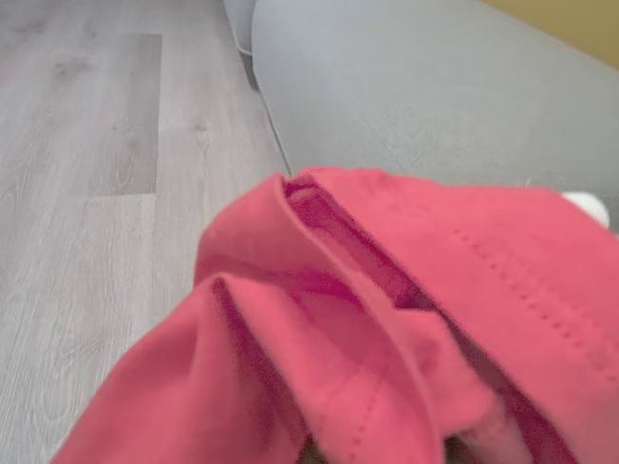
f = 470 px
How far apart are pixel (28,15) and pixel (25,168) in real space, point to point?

136.9 centimetres.

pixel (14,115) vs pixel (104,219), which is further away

Pixel (14,115).

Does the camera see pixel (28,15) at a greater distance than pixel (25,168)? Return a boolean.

True

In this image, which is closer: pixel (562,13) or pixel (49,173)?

Pixel (562,13).

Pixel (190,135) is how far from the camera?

133.4 centimetres.

